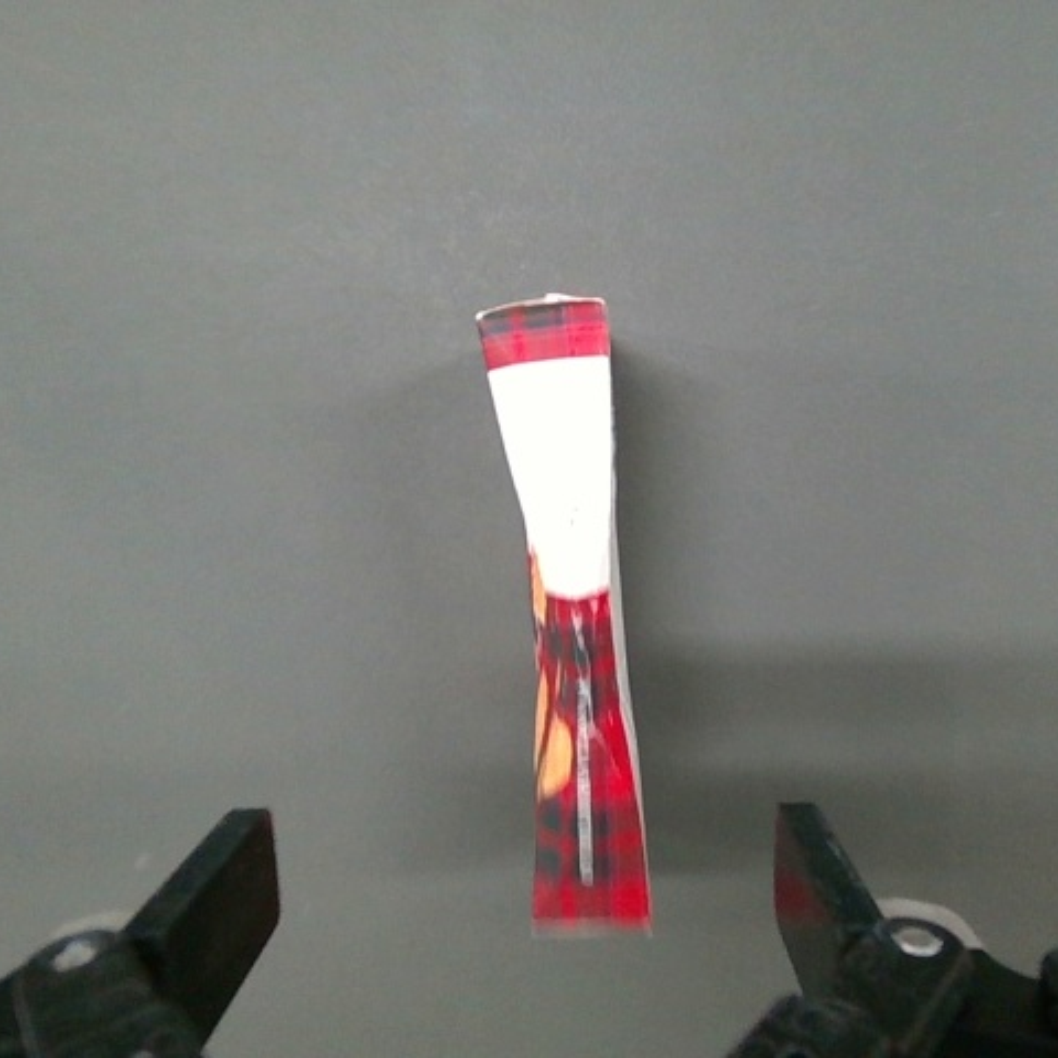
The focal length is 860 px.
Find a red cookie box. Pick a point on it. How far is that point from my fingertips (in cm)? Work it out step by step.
Where the fingertips would meet: at (517, 814), depth ~ 16.3 cm
Red cookie box: at (567, 635), depth ~ 28.0 cm
Ahead = object depth - fingertip depth = 28.0 - 16.3 = 11.7 cm
Right of the fingertips ~ 0.8 cm
Down from the fingertips ~ -2.1 cm
Total distance = sqrt(ahead**2 + right**2 + down**2) = sqrt(11.7**2 + 0.8**2 + (-2.1)**2) = 11.9 cm
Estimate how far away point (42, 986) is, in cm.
9.8
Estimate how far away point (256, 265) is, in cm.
36.5
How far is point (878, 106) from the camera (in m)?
0.344
